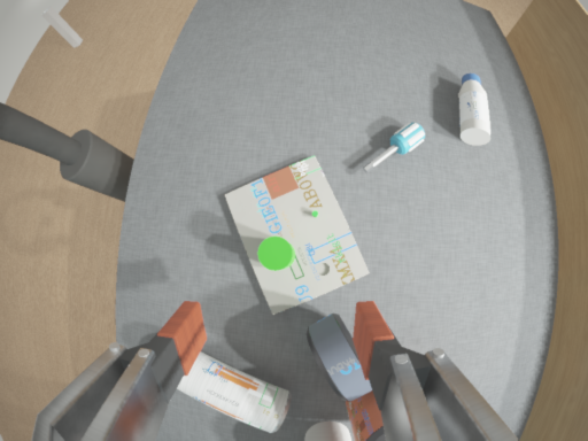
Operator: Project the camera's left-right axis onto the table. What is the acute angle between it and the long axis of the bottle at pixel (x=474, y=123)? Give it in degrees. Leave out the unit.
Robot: 75
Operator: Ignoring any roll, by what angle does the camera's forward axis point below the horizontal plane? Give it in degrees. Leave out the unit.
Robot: 80
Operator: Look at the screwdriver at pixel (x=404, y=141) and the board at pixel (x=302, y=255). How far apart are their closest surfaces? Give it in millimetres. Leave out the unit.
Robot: 42
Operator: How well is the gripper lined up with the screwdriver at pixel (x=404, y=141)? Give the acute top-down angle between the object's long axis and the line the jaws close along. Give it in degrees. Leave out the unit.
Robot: 36
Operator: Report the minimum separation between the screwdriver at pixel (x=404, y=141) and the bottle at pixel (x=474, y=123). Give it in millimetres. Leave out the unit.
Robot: 57
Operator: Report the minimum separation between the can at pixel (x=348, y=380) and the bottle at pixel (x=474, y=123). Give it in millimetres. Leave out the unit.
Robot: 266
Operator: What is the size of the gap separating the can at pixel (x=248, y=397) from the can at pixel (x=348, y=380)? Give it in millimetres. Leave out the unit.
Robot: 52
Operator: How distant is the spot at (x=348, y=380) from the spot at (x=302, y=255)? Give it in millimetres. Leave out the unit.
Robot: 134
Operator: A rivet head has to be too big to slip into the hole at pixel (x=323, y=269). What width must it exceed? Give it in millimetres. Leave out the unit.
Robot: 14
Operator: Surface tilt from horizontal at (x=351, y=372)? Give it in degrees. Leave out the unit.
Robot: 1
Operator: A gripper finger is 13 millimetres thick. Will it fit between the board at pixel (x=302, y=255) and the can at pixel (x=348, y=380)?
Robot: Yes
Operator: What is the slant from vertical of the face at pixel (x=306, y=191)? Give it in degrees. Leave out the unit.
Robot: 90
